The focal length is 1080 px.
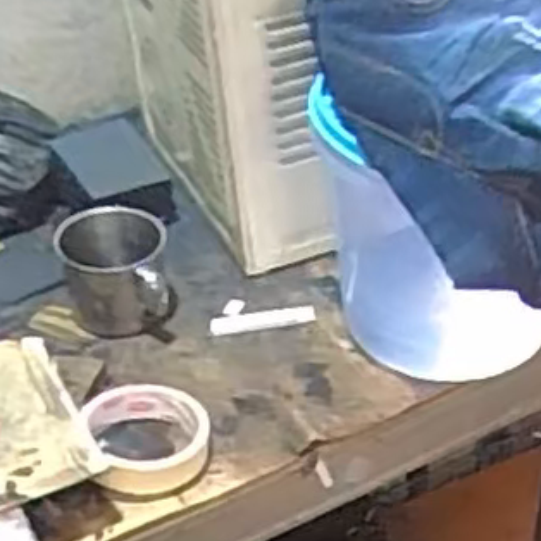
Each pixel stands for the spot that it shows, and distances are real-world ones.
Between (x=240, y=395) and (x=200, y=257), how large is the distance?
0.20m

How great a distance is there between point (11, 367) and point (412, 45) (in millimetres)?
357

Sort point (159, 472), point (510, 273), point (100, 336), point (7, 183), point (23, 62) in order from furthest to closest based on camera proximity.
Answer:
point (23, 62), point (7, 183), point (100, 336), point (159, 472), point (510, 273)

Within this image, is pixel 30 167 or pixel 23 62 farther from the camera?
pixel 23 62

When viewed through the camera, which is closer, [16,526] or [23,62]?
[16,526]

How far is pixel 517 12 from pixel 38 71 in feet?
1.98

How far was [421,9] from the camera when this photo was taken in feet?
2.43

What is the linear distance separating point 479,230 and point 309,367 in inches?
9.65

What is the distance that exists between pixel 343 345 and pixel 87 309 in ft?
0.71

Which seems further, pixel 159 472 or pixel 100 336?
pixel 100 336

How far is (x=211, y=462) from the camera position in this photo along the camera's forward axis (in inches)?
30.00

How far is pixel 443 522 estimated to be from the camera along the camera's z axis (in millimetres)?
1760

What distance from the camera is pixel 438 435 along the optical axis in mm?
853

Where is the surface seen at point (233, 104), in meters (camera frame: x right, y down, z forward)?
(-0.028, -0.129, 0.890)

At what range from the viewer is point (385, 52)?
714 mm

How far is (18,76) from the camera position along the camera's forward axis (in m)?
1.20

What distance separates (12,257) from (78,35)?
287mm

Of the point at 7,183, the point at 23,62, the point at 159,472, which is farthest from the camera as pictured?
the point at 23,62

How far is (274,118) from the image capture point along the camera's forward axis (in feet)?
2.92

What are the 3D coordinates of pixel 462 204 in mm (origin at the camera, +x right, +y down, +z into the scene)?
(118, -40, 667)

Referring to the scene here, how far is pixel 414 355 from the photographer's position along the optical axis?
861 millimetres

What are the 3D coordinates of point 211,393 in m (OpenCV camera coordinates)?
(-0.046, 0.096, 0.847)

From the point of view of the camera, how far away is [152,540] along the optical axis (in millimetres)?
759
